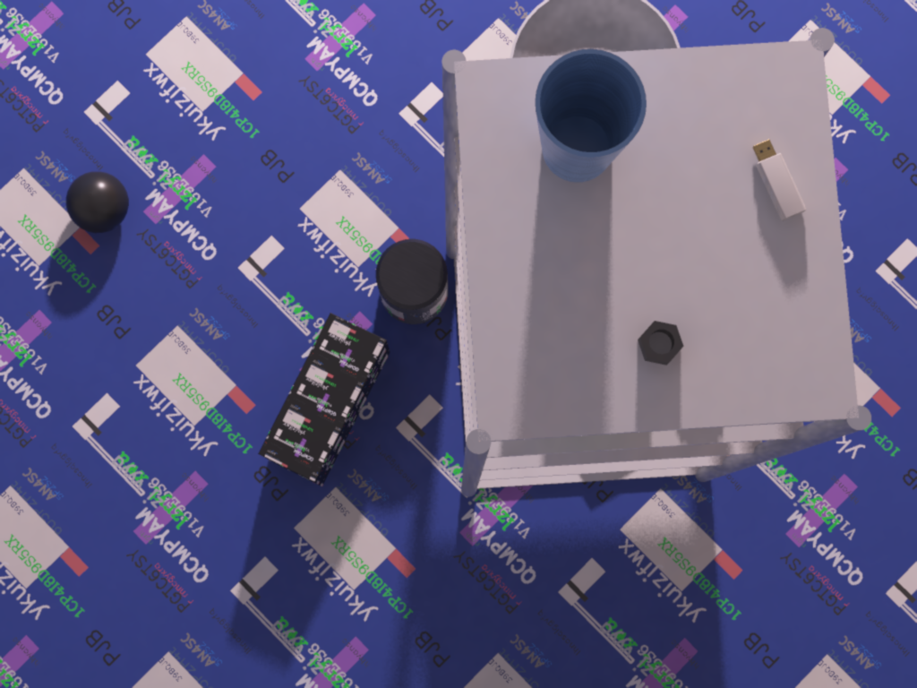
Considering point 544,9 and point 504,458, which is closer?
point 504,458

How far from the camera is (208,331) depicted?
5.755 feet

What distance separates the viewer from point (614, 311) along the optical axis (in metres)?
1.077

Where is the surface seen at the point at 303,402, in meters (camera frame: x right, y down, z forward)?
(-0.159, 0.060, 1.648)

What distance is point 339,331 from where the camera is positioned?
165.8 centimetres

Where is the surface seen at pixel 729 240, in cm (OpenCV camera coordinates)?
(18.2, -7.0, 108.3)

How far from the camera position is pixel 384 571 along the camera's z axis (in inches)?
67.71

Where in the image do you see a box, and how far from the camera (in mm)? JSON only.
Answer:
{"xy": [325, 399], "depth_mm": 1649}

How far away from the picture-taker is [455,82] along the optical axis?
43.39 inches

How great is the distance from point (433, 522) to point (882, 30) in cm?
74.2

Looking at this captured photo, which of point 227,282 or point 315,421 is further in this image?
point 227,282

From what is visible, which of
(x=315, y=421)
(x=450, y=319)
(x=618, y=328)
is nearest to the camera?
(x=618, y=328)

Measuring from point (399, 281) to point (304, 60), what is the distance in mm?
312

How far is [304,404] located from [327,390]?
2.8 cm

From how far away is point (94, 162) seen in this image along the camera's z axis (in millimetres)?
1779

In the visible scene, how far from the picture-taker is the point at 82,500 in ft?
5.672

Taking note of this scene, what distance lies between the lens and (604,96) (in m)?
1.045

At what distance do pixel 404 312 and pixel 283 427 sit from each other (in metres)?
0.173

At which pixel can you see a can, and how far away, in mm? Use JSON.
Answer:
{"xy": [412, 280], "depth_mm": 1651}
